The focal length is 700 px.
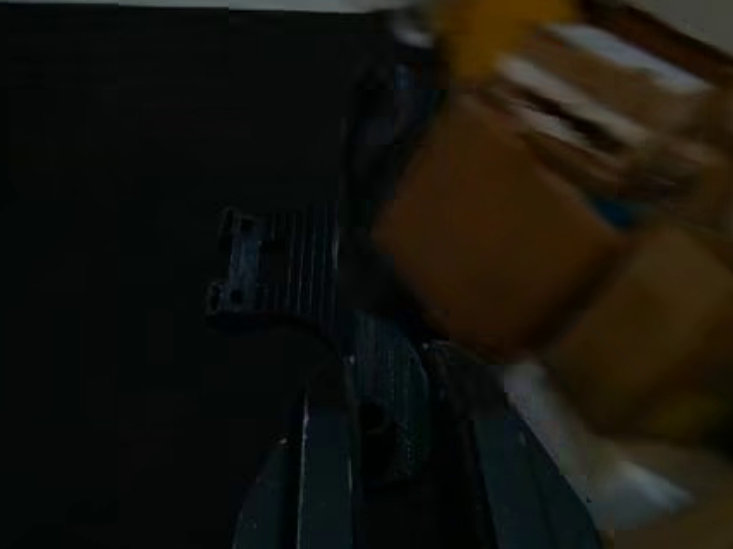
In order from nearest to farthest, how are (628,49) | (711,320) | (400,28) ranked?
(711,320) → (628,49) → (400,28)

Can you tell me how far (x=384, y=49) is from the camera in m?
1.299

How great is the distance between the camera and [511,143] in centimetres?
76.9

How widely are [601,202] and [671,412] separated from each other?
0.220 meters

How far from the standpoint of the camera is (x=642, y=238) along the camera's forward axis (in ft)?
2.321

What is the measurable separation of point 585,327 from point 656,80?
0.257 metres

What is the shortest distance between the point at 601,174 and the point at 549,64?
0.435 feet

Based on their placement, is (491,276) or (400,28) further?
(400,28)

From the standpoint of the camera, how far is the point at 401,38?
1.323 metres

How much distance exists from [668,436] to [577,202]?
0.844ft

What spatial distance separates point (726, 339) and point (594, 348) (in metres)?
0.120

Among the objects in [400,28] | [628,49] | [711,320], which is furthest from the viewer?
[400,28]

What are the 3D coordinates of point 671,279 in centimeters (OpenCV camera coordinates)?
(28.3, 0.5, 67.1)

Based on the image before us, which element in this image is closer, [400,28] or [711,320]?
[711,320]

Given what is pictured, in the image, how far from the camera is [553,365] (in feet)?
2.515

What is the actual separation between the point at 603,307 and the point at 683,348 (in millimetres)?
89

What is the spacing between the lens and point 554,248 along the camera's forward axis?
74.4 cm

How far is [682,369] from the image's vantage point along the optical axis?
66.9 centimetres

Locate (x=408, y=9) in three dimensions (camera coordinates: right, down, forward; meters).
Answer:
(0.080, -0.503, 1.356)

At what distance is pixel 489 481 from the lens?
0.255 ft

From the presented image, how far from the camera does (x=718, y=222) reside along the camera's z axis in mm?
823

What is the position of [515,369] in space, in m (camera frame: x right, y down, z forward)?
(0.166, 0.106, 0.802)

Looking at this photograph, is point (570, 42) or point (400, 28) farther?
point (400, 28)
